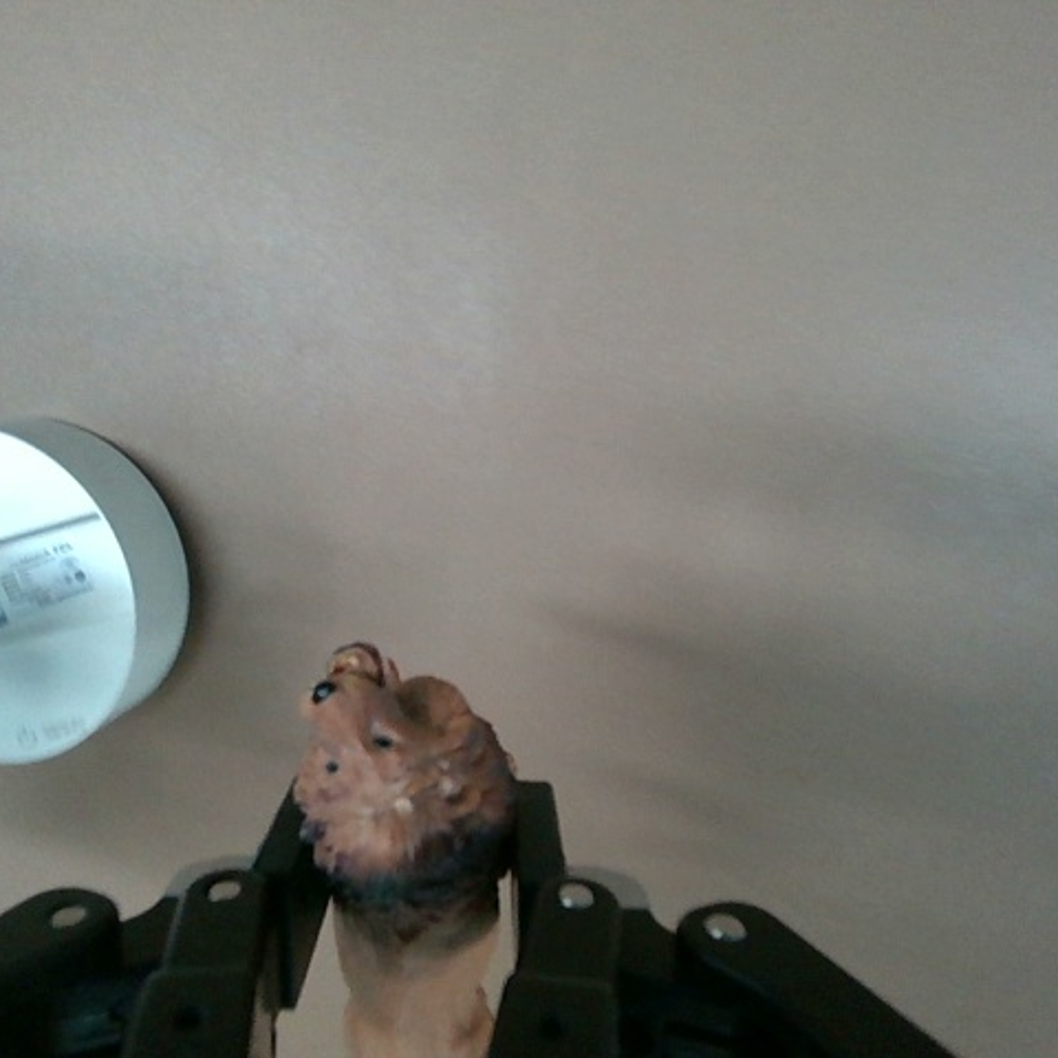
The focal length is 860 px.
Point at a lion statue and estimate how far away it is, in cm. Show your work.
Position in the image: (402, 774)
Edge pixels: (314, 849), (501, 849)
Size in the image = 501 - 314 = 187 px
True size: about 2.7 cm
Depth = focal length * true size / size in the image = 860 * 2.7 / 187 = 12.4 cm
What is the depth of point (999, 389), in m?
0.25
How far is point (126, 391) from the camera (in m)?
0.30
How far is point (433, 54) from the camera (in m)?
0.26
